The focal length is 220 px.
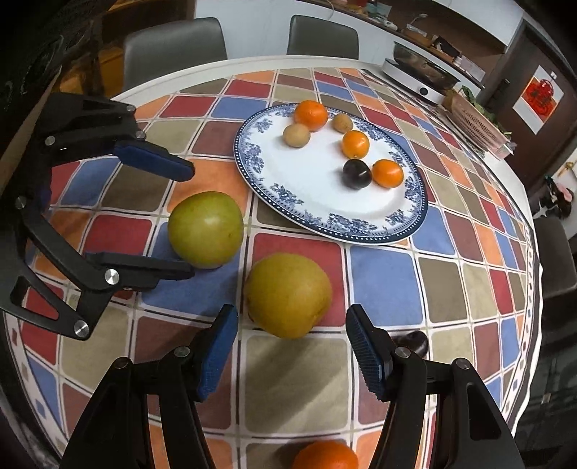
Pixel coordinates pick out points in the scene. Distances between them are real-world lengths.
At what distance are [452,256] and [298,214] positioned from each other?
18.2 cm

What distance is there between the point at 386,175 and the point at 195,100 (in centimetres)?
27.4

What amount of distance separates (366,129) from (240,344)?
292 millimetres

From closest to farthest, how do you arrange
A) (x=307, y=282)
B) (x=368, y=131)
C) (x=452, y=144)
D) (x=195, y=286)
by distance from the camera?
(x=307, y=282), (x=195, y=286), (x=368, y=131), (x=452, y=144)

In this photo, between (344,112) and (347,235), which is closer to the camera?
(347,235)

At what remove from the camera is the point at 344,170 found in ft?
0.655

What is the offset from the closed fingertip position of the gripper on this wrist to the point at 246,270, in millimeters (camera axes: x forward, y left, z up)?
(23, 33, 22)

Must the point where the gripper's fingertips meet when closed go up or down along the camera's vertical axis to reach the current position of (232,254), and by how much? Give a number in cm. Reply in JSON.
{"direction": "up", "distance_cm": 3.3}

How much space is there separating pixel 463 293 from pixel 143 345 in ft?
0.954

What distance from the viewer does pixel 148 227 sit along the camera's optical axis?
0.150 m

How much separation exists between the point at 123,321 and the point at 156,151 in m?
0.114

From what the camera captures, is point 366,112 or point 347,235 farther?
point 366,112

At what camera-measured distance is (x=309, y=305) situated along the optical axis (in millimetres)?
107

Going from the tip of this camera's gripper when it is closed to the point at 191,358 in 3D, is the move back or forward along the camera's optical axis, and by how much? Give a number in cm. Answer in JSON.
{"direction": "back", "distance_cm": 5.8}

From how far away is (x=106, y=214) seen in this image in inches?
5.70

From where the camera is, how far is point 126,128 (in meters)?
0.093

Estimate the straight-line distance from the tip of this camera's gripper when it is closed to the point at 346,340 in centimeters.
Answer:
4.7

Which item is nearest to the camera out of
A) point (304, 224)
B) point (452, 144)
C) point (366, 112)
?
point (304, 224)

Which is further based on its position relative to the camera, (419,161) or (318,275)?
(419,161)

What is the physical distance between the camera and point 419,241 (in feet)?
0.654

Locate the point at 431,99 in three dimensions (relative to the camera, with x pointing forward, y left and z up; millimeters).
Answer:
(480, -443, 471)

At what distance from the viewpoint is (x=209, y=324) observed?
129 millimetres

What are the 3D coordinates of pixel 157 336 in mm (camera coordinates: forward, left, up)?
(117, 87, -57)

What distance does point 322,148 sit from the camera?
0.750ft

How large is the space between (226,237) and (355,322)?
83 mm

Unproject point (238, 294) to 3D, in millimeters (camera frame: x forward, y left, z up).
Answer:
(143, 35, -31)

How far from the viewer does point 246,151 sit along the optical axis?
7.46 inches
